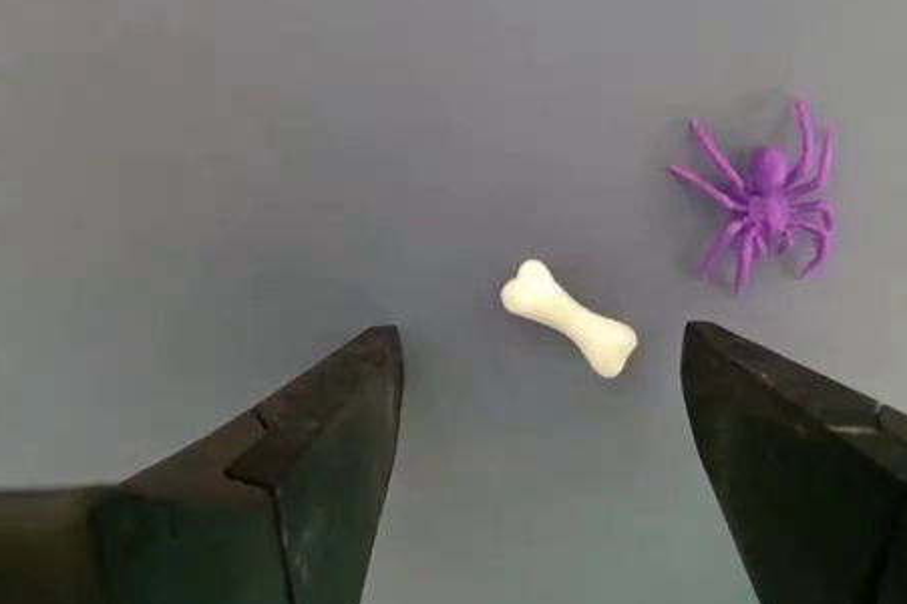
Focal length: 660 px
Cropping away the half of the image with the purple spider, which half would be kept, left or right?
left
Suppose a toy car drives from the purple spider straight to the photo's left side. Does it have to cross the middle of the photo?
yes
